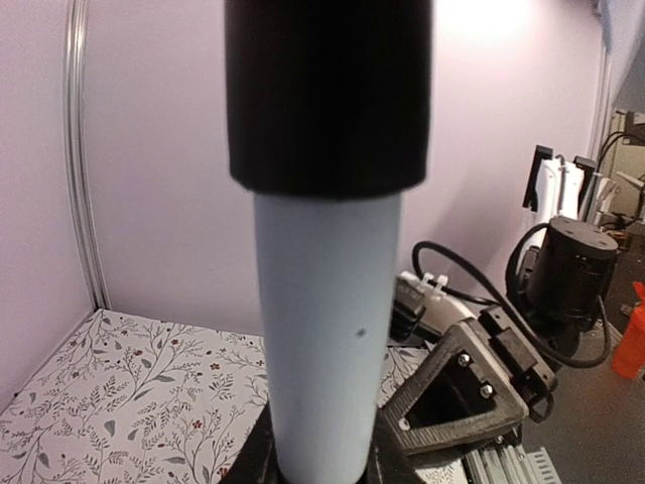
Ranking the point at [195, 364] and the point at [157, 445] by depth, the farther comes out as the point at [195, 364].
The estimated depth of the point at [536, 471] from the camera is 13.7 inches.
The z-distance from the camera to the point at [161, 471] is 13.4 inches.
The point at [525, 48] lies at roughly 18.8 inches from the camera.
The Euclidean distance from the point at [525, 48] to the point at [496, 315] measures 22.0 inches.
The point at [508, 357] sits 6.2 inches from the camera.
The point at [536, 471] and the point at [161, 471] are 20.4 inches apart.
